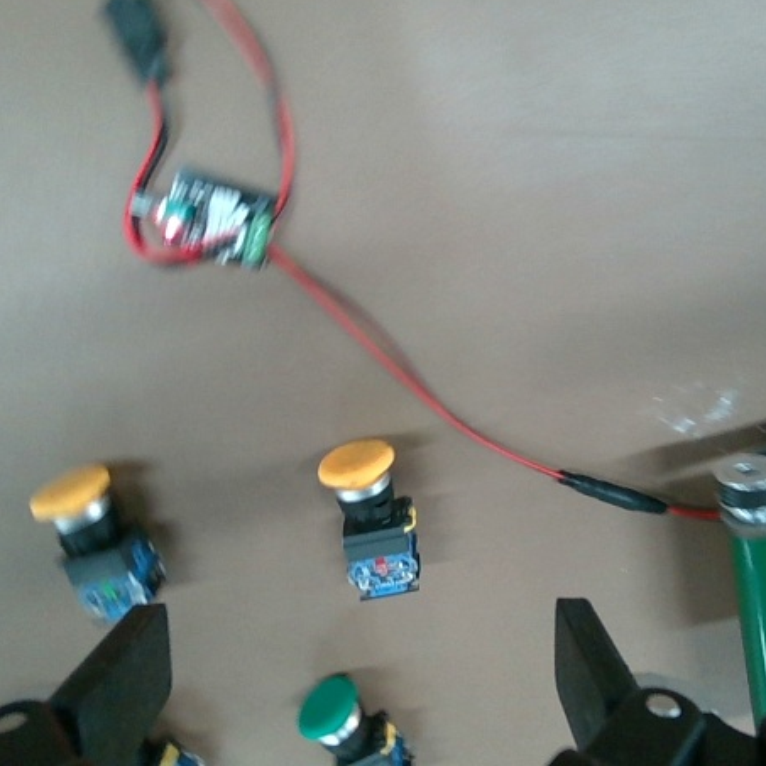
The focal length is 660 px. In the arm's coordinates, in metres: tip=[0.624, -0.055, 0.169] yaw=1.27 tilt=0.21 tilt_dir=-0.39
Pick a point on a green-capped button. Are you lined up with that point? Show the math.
Green-capped button: pixel (335, 709)
Spot straight below the gripper: (394, 384)
Gap right in the image ≈ -0.036 m
Gap up in the image ≈ -0.183 m
Image right, in the arm's axes = (cos(yaw), sin(yaw)) = (cos(1.27), sin(1.27)) = (0.296, 0.955)
Image up, in the arm's axes = (-sin(yaw), cos(yaw)) = (-0.955, 0.296)
Move = gap right × image right + gap up × image up = -0.036 × (0.296, 0.955) + (-0.183) × (-0.955, 0.296) = (0.164, -0.089) m
Target = tip + move = (0.624, -0.055) + (0.164, -0.089) = (0.788, -0.144) m
Length of the move = √(0.164² + (-0.089)²) = 0.187 m
Lined up (within 0.02 m)? 0.187 ≥ 0.02, so no
